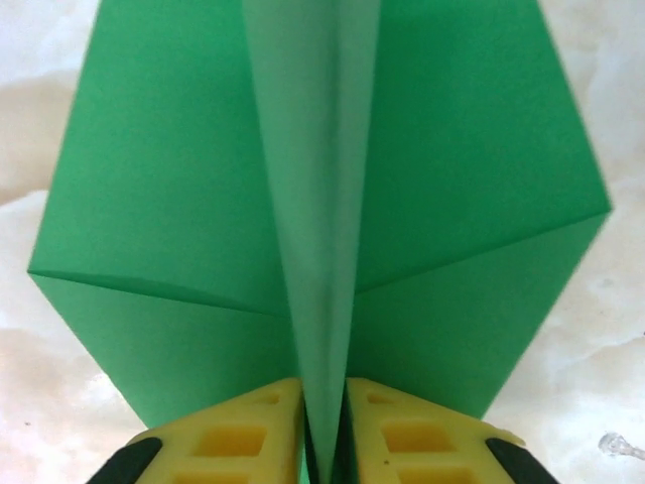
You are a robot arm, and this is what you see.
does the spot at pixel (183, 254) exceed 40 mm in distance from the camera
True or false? true
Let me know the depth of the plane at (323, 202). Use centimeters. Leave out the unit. 8.8
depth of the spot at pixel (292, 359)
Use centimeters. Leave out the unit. 9.4
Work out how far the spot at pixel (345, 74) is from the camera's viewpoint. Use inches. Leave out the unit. 3.3
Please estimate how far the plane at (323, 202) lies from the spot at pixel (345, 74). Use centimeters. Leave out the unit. 2.7
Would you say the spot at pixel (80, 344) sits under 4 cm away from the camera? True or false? false
